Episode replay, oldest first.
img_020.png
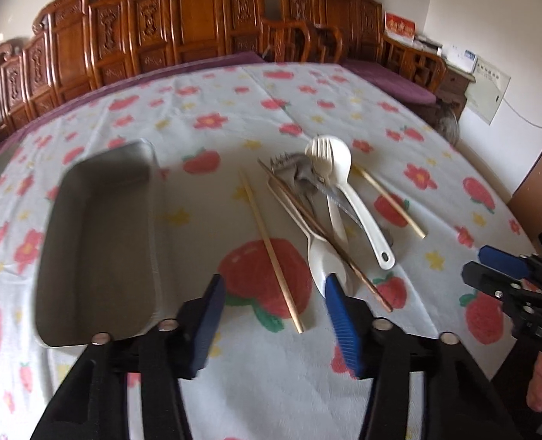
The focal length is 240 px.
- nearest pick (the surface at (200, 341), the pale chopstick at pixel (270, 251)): the surface at (200, 341)
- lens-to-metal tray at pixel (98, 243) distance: 204mm
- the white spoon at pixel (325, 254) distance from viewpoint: 193mm
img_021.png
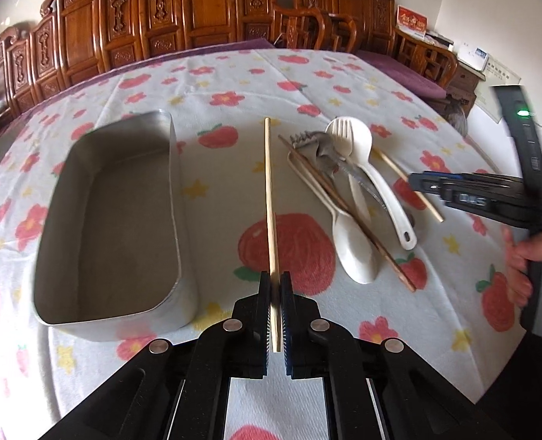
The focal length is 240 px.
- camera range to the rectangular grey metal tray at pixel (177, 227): 141mm
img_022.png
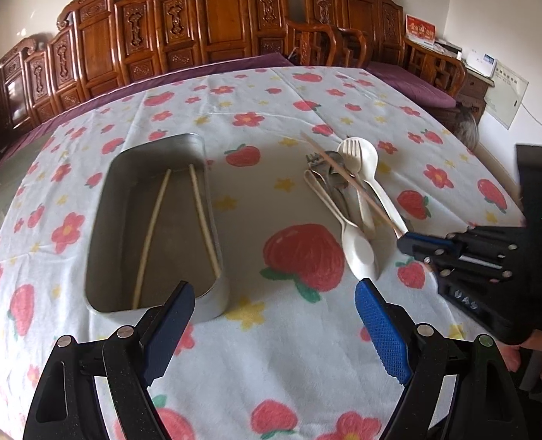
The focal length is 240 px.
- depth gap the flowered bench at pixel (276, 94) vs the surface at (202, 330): 275mm
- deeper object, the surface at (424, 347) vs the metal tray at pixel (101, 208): the metal tray at pixel (101, 208)
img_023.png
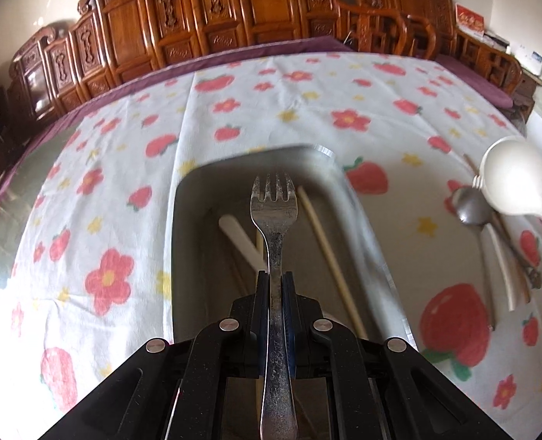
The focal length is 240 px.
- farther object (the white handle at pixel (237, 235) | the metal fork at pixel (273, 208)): the white handle
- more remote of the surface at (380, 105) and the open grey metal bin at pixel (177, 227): the surface at (380, 105)
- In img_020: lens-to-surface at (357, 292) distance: 191mm
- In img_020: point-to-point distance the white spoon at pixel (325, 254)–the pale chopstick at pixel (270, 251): 49mm
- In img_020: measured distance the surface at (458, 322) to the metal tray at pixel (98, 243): 380mm
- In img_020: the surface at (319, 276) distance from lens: 188mm
